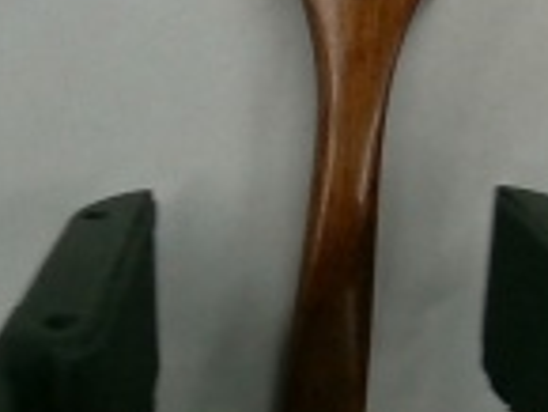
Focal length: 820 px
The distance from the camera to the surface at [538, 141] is 12.2 centimetres.
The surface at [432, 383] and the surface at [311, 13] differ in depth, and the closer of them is the surface at [311, 13].
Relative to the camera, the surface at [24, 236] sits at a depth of 11.4 centimetres.
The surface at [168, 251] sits 11.6 centimetres from the camera.
